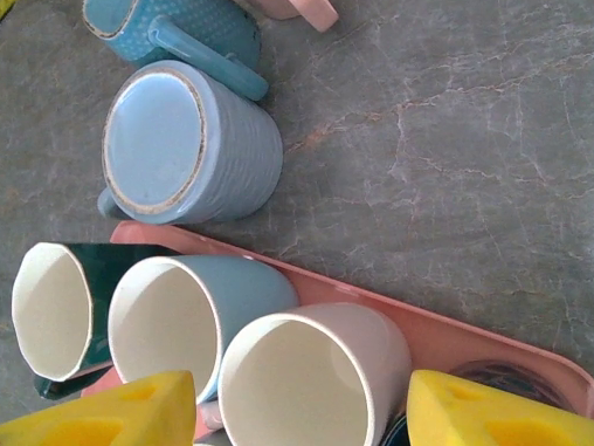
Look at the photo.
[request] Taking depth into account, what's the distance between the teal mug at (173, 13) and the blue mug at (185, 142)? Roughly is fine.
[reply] 3in
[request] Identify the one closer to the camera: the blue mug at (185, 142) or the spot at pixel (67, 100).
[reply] The blue mug at (185, 142)
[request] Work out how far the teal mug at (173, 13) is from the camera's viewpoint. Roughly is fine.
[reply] 11in
